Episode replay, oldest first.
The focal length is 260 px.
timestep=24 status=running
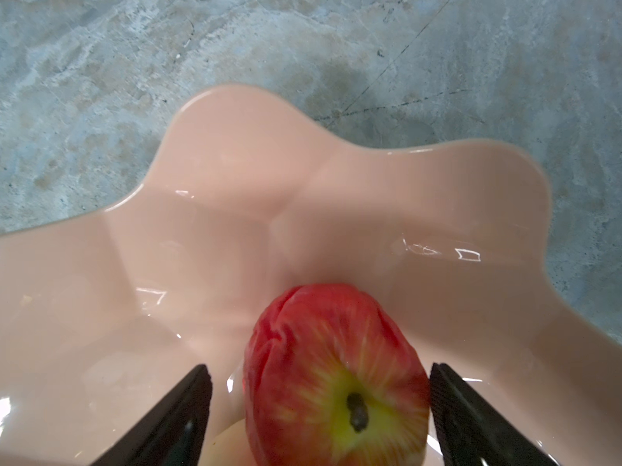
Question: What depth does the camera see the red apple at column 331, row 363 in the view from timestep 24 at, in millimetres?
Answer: 77

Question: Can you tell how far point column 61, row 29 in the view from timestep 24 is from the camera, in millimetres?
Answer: 148

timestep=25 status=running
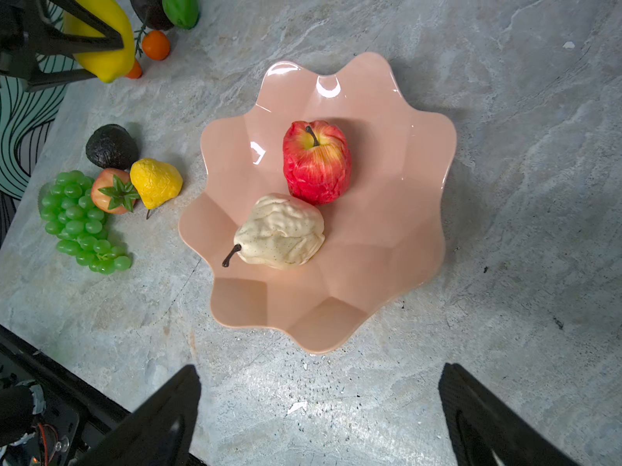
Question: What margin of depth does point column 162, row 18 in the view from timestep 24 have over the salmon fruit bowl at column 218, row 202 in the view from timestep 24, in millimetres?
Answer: 46

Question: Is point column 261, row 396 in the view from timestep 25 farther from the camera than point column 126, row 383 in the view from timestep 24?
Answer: Yes.

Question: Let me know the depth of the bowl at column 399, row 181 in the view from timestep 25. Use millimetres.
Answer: 239

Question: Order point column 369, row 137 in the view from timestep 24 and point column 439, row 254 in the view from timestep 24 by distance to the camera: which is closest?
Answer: point column 439, row 254 in the view from timestep 24

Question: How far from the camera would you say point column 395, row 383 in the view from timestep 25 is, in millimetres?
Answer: 228

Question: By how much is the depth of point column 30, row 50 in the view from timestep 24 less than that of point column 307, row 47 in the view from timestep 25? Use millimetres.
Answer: 194

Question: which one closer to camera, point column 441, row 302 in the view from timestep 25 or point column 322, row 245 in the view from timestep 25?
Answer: point column 441, row 302 in the view from timestep 25

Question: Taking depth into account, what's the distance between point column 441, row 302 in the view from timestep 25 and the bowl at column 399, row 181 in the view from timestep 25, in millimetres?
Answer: 107

